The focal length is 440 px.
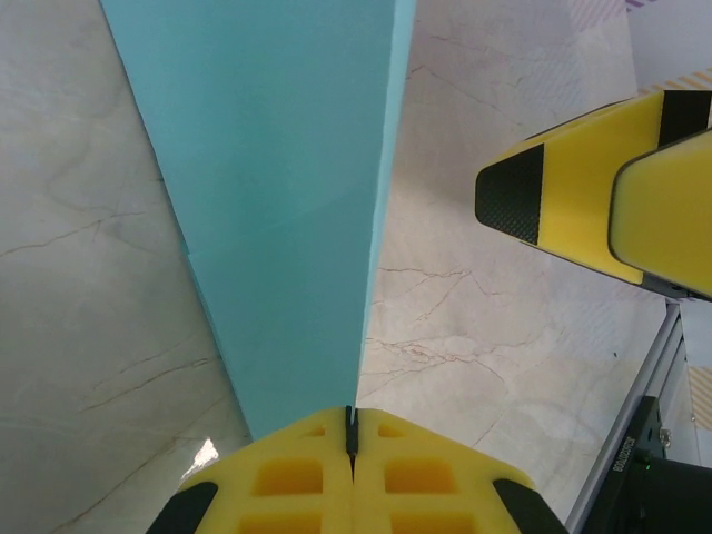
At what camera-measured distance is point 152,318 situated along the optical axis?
0.094 metres

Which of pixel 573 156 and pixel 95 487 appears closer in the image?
pixel 95 487

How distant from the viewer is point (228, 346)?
0.103m

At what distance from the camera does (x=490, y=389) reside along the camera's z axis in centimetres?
19.4

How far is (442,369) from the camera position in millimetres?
169

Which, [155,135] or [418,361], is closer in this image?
[155,135]

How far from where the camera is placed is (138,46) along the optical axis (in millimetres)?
92

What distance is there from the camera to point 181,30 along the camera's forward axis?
95mm

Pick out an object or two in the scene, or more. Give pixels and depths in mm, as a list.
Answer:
- paper plane [278,200]: 104 mm

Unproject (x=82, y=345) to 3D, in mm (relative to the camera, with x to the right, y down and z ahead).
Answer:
(-52, 15, 84)

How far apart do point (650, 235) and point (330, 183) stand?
6.7 centimetres

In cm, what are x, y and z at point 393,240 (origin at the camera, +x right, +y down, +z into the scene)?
(1.5, -1.0, 15.3)

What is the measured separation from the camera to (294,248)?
10.5cm

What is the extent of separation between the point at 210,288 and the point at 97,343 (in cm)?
2.6

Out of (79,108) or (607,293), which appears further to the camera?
(607,293)

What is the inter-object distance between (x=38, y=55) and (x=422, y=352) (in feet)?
0.447

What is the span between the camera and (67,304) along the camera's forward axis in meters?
0.082

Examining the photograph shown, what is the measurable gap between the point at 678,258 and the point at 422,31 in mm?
146
